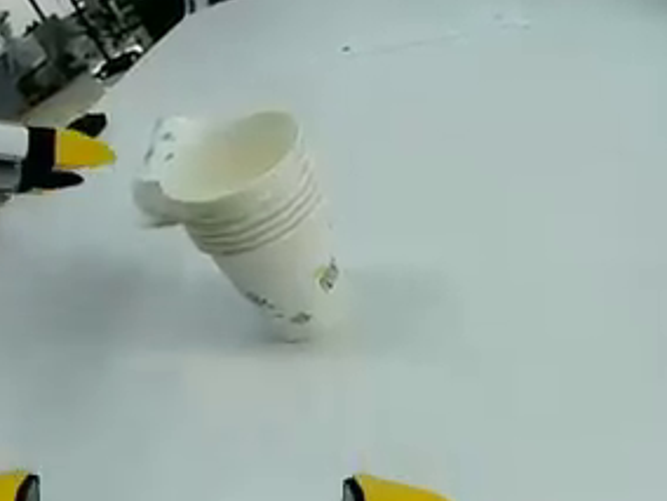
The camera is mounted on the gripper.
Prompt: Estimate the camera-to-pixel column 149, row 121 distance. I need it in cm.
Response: approximately 65 cm

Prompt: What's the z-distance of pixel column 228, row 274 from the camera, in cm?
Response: approximately 25 cm

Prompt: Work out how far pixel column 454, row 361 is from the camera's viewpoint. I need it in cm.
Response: approximately 25 cm

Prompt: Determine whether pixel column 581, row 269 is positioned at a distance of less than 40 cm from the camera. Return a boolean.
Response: true

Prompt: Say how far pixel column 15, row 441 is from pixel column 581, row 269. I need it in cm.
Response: approximately 39 cm

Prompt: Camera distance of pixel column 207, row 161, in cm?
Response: approximately 24 cm

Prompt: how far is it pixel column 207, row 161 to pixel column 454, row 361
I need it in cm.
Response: approximately 16 cm

